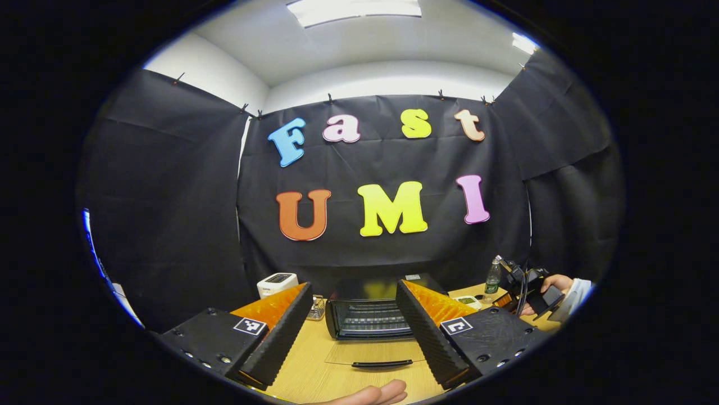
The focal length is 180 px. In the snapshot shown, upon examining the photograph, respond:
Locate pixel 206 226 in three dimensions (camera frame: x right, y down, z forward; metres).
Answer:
(-0.727, 0.111, 0.633)

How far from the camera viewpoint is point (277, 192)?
89.5cm

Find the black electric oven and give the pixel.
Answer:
(368, 312)

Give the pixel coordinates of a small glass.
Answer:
(317, 308)

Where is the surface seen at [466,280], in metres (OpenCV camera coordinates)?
(0.549, 0.424, 0.709)

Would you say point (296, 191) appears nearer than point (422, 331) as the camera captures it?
No

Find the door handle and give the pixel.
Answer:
[382,364]

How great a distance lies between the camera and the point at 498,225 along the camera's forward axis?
73.2 cm

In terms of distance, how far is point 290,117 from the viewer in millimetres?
987

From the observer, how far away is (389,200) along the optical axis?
854mm

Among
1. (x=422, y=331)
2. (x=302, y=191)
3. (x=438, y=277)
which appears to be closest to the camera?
(x=422, y=331)

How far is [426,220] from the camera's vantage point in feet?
2.66

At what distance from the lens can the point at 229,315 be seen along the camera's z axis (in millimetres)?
61

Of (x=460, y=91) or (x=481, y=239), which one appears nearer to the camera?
(x=481, y=239)

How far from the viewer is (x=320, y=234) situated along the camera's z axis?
841 millimetres

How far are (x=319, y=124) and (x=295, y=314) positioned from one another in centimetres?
110.7

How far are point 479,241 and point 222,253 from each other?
1.30m

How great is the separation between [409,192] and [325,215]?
0.43 metres

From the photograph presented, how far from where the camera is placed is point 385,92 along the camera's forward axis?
40.68 inches

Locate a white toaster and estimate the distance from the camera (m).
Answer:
[277, 284], 0.541 m

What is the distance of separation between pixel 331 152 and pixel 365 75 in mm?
916
